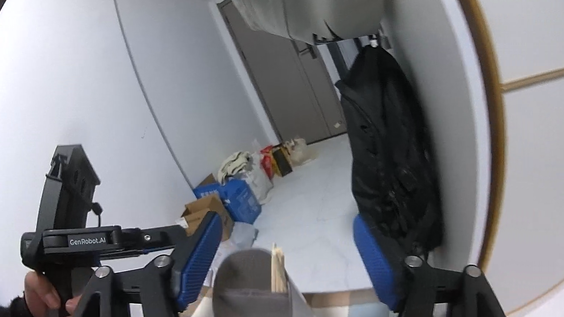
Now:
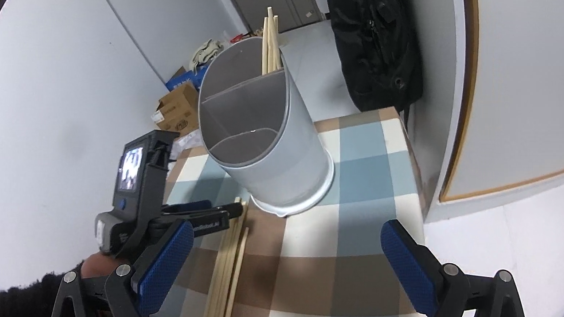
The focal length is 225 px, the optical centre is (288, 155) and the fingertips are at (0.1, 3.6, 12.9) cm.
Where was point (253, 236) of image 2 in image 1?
out of view
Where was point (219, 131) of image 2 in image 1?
[231, 316]
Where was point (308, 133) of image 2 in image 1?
out of view
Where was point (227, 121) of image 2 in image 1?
[239, 311]
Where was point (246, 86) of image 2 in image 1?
[255, 298]
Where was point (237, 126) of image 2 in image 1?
[248, 315]
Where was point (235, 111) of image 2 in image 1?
[246, 307]
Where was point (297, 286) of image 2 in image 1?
out of view
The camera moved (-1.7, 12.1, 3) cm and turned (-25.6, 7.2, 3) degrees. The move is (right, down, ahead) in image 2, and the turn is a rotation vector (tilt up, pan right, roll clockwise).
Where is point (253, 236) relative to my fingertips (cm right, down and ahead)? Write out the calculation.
In image 1: out of view, so can't triangulate
Depth by eye ≈ 26.4 cm
Right of the camera ≈ -4.4 cm
Down from the camera ≈ 10.1 cm
Offset = (right, down, depth) - fingertips = (-4.4, 10.1, 26.4) - (0.1, 3.6, 12.9) = (-4.5, 6.5, 13.5) cm
Between the fingers? no
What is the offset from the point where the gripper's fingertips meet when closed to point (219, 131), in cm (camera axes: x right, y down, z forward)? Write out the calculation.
In image 1: (231, 316)
Lens distortion: too large to triangulate
Depth by eye ≈ 25.0 cm
Right of the camera ≈ -8.1 cm
Down from the camera ≈ -2.7 cm
Offset = (right, down, depth) - fingertips = (-8.1, -2.7, 25.0) - (0.1, 3.6, 12.9) = (-8.2, -6.3, 12.1) cm
Between the fingers? no
